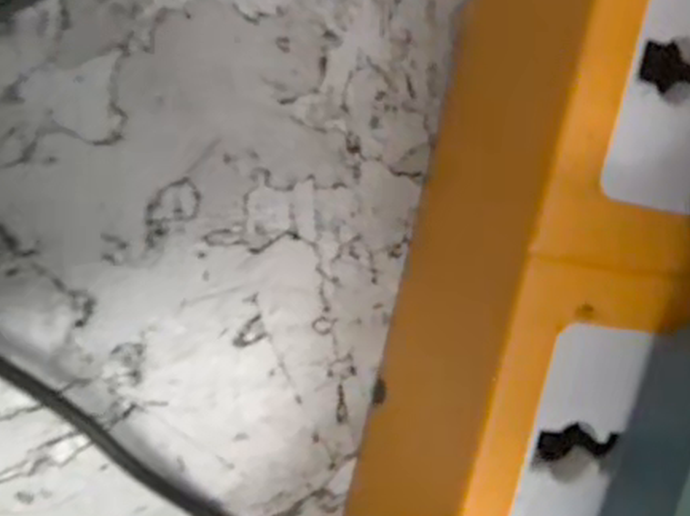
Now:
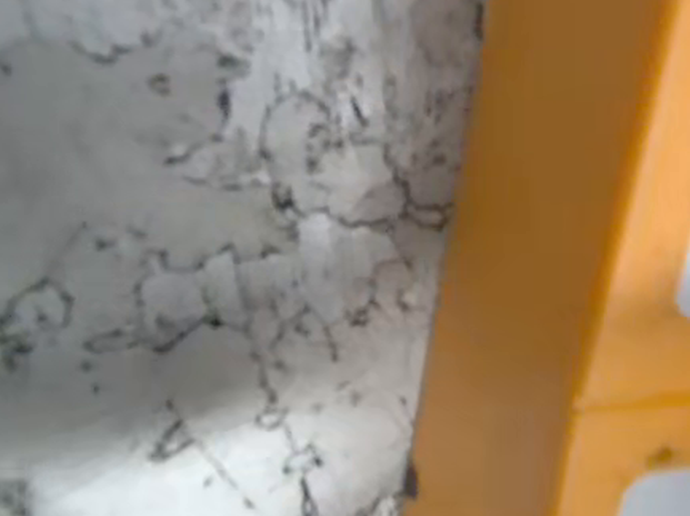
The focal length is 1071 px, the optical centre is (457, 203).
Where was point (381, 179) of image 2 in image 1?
[420, 140]
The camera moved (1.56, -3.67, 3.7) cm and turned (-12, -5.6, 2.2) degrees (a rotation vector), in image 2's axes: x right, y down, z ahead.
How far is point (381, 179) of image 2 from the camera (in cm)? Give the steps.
Same point in image 1: (420, 140)
Lens distortion: small
Without the rotation = (420, 140) rotated by (12, 5.6, -2.2) degrees = (519, -92)
Shift in y = -92 - 179 = -271 px
Pixels from centre = -92 - 203 = -295 px
Depth = (focal length · move down - pixels from centre · move ahead) / shift = (1071 · (-3.67) - (-295) · 3.7) / (-271) = (-3930.57 - (-1091.5)) / (-271) = -2839.07 / (-271) = 10.5 cm
